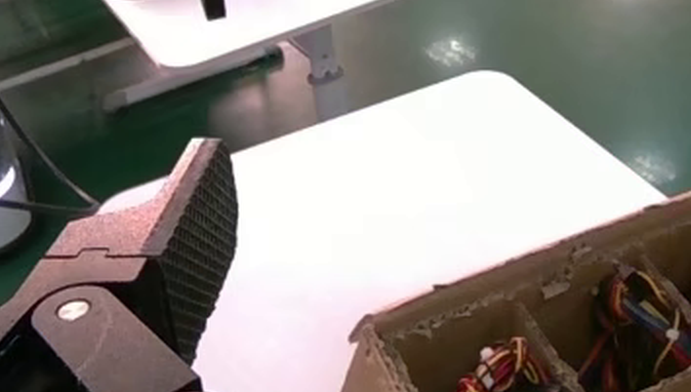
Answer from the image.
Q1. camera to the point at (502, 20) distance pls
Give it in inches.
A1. 106.1

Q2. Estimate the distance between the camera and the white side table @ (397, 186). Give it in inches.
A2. 40.2

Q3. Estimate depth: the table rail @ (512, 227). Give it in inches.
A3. 37.0

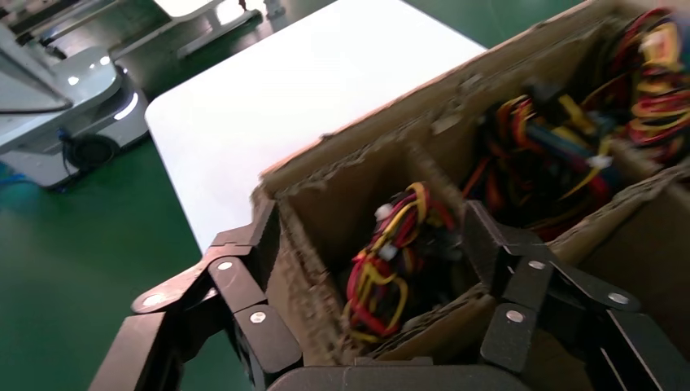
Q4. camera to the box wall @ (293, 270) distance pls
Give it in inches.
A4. 6.6

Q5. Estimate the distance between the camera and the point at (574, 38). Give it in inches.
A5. 8.7

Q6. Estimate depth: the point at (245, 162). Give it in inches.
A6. 23.1

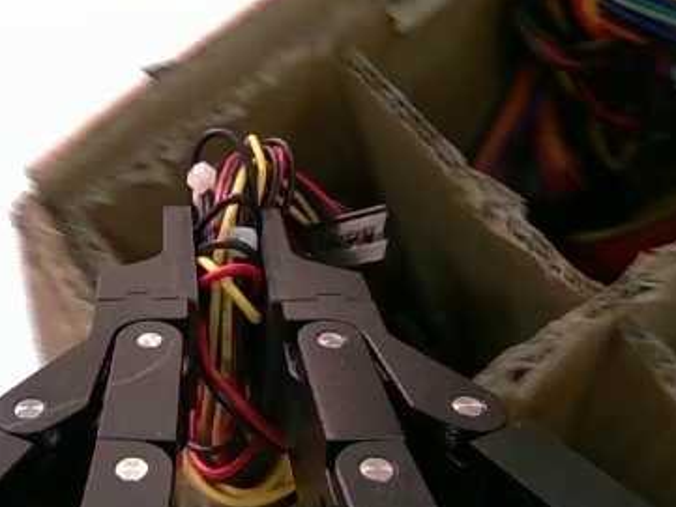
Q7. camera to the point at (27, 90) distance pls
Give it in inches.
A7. 23.5

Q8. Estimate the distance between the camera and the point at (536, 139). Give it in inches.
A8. 10.8

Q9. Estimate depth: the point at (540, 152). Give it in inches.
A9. 10.9

